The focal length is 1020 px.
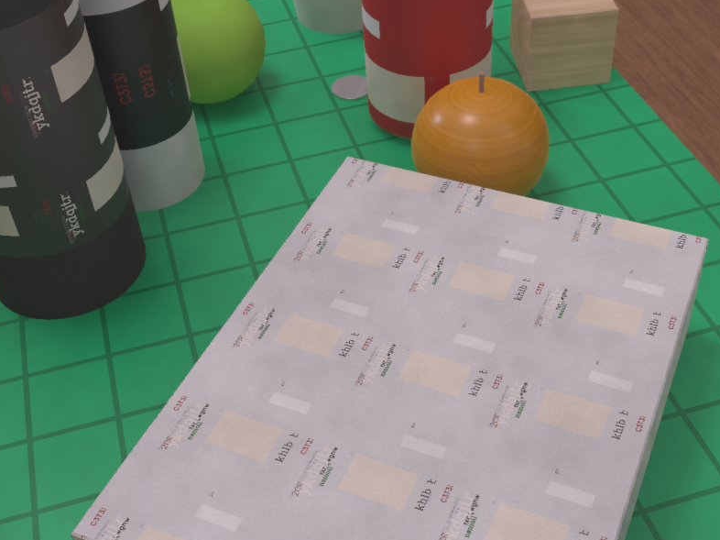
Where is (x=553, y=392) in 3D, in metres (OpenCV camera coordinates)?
(0.069, 0.044, 0.361)

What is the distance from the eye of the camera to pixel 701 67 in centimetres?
202.8

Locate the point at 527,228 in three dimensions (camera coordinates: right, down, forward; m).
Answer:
(0.070, -0.017, 0.425)

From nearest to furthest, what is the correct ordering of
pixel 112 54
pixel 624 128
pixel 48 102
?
pixel 48 102
pixel 112 54
pixel 624 128

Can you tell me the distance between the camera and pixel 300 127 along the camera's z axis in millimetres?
583

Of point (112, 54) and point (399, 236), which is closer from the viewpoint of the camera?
point (399, 236)

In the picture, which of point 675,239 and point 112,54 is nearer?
point 675,239

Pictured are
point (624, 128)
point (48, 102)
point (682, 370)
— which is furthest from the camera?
point (624, 128)

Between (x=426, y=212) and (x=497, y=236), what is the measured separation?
34 millimetres

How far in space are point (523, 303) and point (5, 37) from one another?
0.726ft

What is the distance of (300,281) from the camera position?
0.410m

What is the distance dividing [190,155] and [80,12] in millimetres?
126

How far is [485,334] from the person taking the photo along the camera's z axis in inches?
15.10

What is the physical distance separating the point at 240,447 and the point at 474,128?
0.202 m

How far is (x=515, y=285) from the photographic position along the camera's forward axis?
1.317 feet

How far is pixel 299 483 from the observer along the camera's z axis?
33.9cm

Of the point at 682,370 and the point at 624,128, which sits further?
the point at 624,128

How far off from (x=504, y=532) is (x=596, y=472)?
0.039m

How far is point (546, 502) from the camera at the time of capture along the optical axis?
32.8cm

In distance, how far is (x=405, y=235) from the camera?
42.7 cm

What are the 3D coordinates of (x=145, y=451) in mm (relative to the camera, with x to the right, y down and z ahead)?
(-74, 63, 353)

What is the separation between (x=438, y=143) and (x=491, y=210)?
6.3 centimetres

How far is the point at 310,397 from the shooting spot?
14.41 inches
